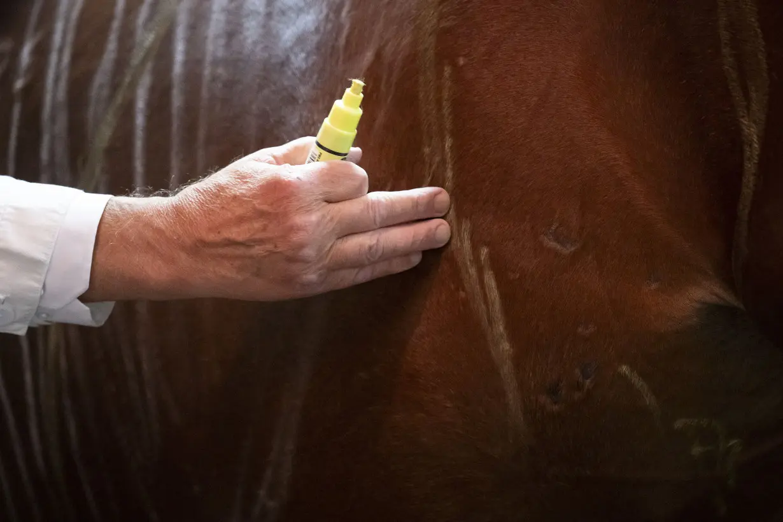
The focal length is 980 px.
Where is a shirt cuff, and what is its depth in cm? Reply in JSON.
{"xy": [74, 268], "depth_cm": 68.4}
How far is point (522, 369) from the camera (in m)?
0.697
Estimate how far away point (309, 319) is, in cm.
74.7
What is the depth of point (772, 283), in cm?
62.8
